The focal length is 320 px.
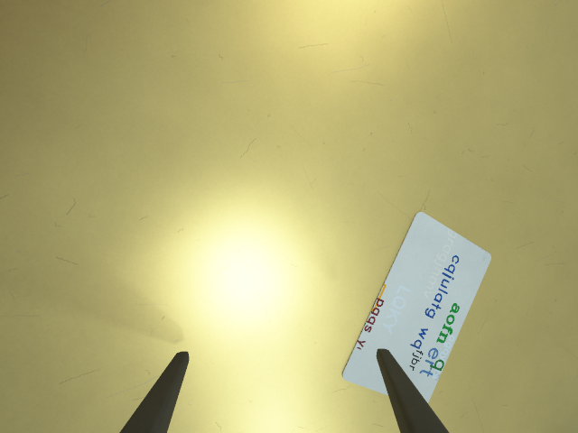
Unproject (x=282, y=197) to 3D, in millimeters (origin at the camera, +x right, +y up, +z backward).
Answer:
(-3, 8, -132)

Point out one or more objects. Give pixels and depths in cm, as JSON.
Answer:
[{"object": "card", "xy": [419, 307], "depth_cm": 15.6}]

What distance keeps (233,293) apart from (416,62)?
0.131m

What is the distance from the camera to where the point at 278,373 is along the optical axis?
13.7 cm

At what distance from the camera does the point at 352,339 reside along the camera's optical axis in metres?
0.147

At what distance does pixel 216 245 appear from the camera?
0.125m

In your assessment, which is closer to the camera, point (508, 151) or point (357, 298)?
point (357, 298)

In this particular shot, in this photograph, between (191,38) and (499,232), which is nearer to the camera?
(191,38)

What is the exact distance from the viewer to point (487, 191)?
0.164 m

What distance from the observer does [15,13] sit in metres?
0.101

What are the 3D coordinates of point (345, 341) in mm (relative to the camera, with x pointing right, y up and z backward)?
(26, -57, -146)

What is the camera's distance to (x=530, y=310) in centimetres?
18.1

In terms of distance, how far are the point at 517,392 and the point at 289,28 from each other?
0.739 ft

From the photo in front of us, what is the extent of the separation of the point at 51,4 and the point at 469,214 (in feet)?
0.623

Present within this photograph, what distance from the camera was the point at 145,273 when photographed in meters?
0.118

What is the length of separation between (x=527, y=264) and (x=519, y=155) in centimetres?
6.0

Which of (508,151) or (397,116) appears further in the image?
(508,151)

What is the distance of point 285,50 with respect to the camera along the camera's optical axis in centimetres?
12.7
